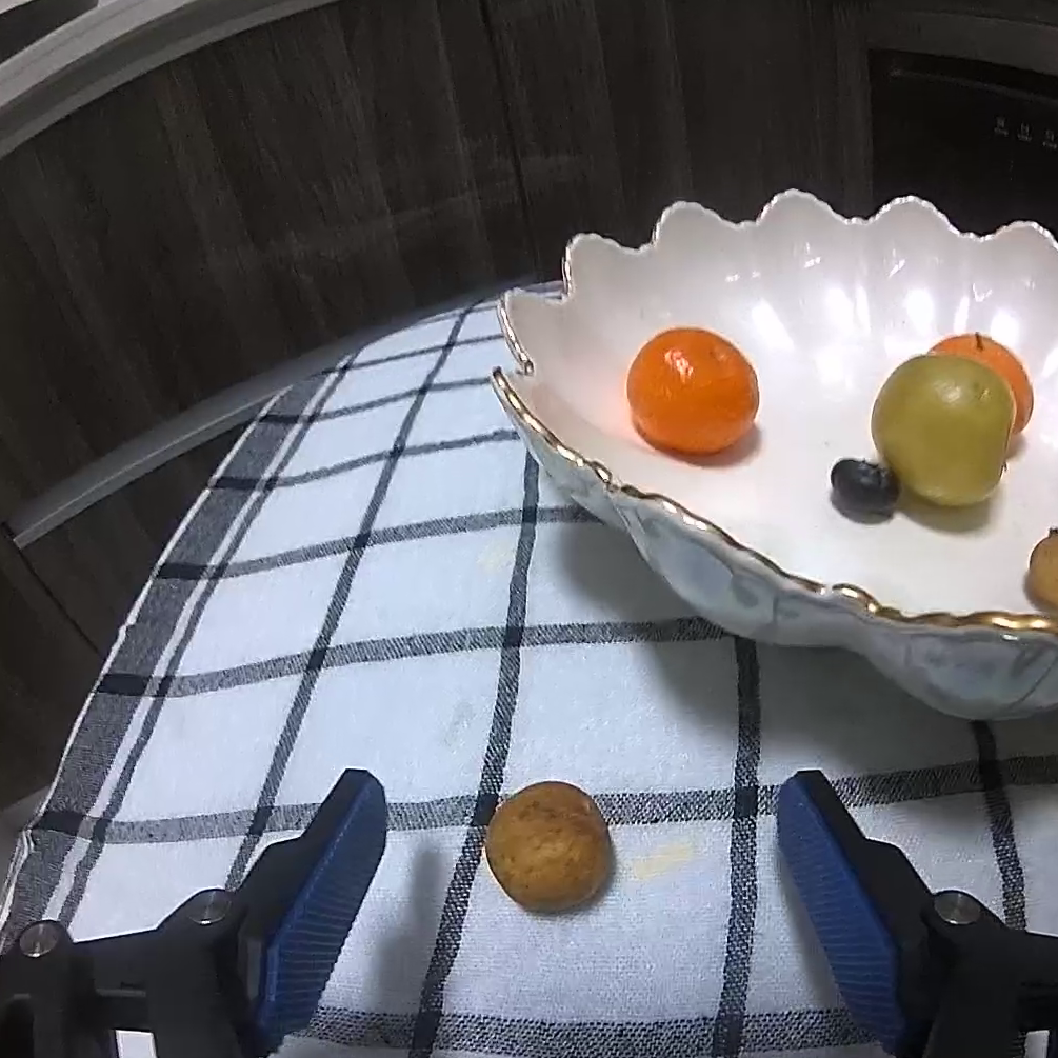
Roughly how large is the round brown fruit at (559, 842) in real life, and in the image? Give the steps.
Real size ≈ 2.5 cm
Endpoints: (493, 875), (604, 820)
Size in the image = √((604 - 493)² + (875 - 820)²) = 124 px
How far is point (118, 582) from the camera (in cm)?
55.1
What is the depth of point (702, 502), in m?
0.196
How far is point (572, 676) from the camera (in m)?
0.170
